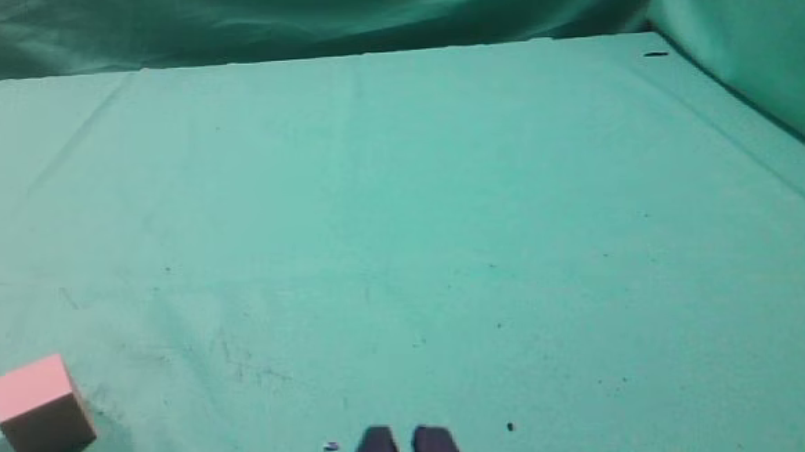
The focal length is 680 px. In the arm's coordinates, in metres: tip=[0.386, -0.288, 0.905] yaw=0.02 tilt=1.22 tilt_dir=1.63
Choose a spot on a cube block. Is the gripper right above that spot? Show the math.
Cube block: at (42, 416)
Spot straight below the gripper: below the picture
Offset right in the picture: about -0.155 m
Offset up in the picture: about 0.095 m
Picture right, in the arm's axes = (cos(yaw), sin(yaw)) = (cos(0.02), sin(0.02)) = (1.000, 0.020)
Picture up, in the arm's axes = (-sin(yaw), cos(yaw)) = (-0.020, 1.000)
Move = offset right * picture right + offset up * picture up = -0.155 * (1.000, 0.020) + 0.095 * (-0.020, 1.000) = (-0.157, 0.092) m
Goal = tip + move = (0.386, -0.288) + (-0.157, 0.092) = (0.229, -0.196) m
Distance to move = sqrt((-0.157)^2 + 0.092^2) = 0.182 m
Lined up (within 0.02 m)? 0.182 >= 0.02, so no
